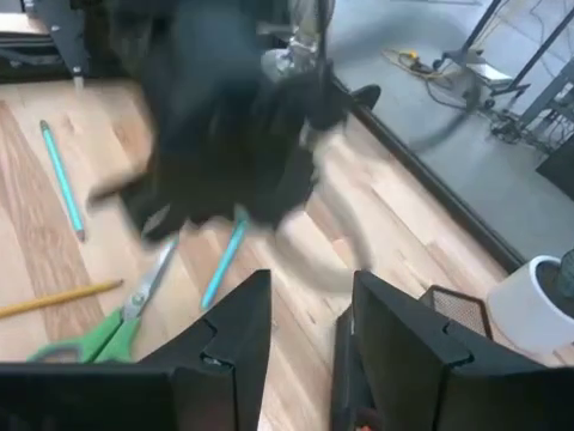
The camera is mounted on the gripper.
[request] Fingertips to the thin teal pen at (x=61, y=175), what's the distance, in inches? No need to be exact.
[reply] The thin teal pen at (x=61, y=175) lies roughly 16 inches from the fingertips.
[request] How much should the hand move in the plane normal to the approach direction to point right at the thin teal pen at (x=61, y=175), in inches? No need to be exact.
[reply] To line the gripper up with the thin teal pen at (x=61, y=175) in its own frame, it should move 10 inches to the left and 2 inches down.
